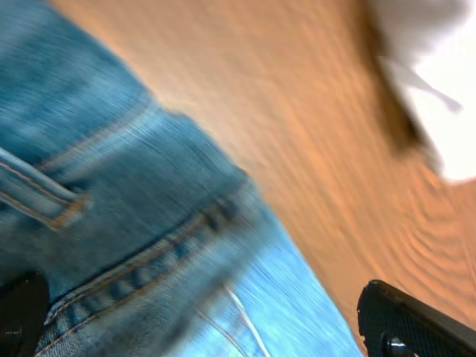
The up/down offset of the denim from the tool axis, in the tool frame, is 27 mm up.
Relative to the end effector, the denim falls on the left.
